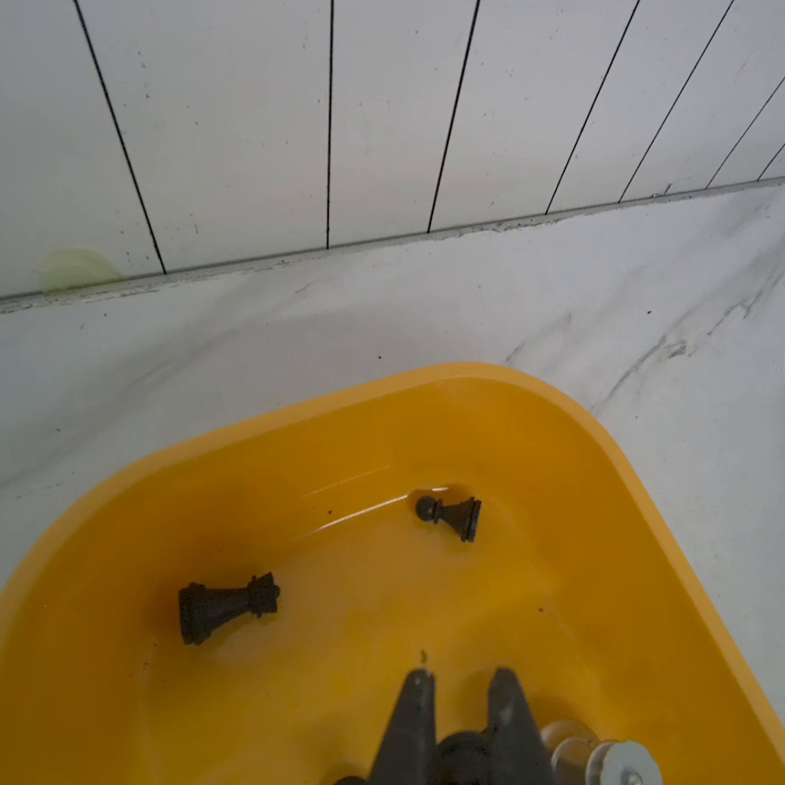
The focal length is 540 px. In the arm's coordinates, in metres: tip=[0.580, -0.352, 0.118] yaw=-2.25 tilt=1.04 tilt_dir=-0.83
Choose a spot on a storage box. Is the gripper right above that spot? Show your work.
Storage box: at (605, 450)
Spot straight below the gripper: (379, 717)
Offset right in the picture ≈ 0.055 m
Offset up in the picture ≈ 0.062 m
Picture right, in the arm's axes = (cos(yaw), sin(yaw)) = (cos(-2.25), sin(-2.25)) = (-0.628, -0.778)
Picture up, in the arm's axes = (-sin(yaw), cos(yaw)) = (0.778, -0.628)
Move = offset right × picture right + offset up × picture up = 0.055 × (-0.628, -0.778) + 0.062 × (0.778, -0.628) = (0.014, -0.082) m
New position = tip + move = (0.580, -0.352) + (0.014, -0.082) = (0.594, -0.434) m
Distance to move = √(0.014² + (-0.082)²) = 0.083 m
Lined up (within 0.02 m)? 0.083 ≥ 0.02, so no
